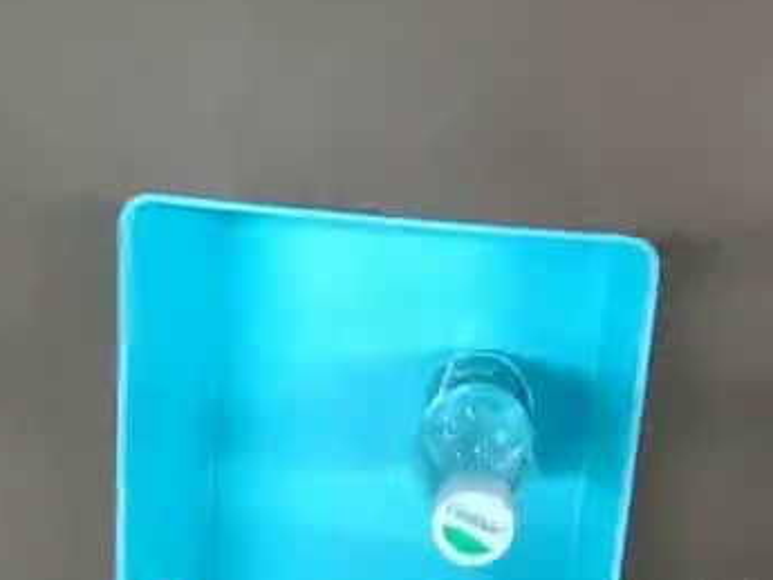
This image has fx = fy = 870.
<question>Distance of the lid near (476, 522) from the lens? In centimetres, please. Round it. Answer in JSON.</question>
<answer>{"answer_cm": 32}</answer>
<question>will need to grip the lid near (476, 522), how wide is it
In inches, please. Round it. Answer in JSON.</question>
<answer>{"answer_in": 1}</answer>
